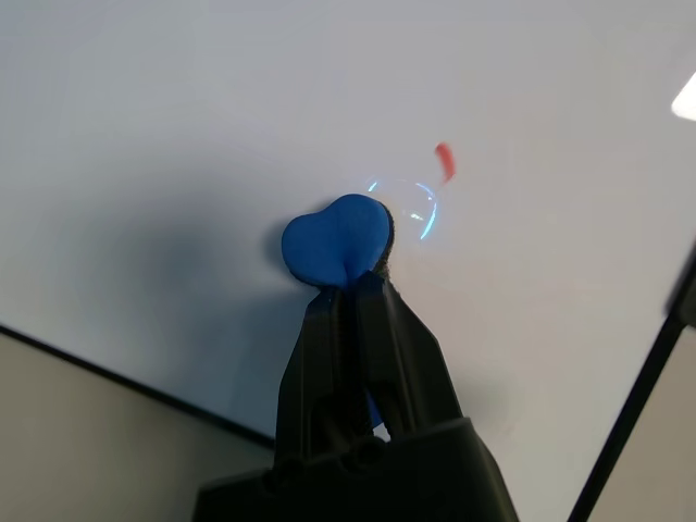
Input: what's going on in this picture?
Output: a black gripper is holding a blue, rounded, spongy-looking object against a white surface that has a small red mark on it.
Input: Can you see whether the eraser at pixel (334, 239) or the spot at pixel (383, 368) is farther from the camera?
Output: eraser at pixel (334, 239)
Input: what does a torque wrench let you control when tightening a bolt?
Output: how much turning force you apply
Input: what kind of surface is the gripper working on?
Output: it's a smooth, glossy white board with dark edges.
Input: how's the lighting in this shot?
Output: it's fairly dim and soft, with a few bright reflections on the shiny surface.
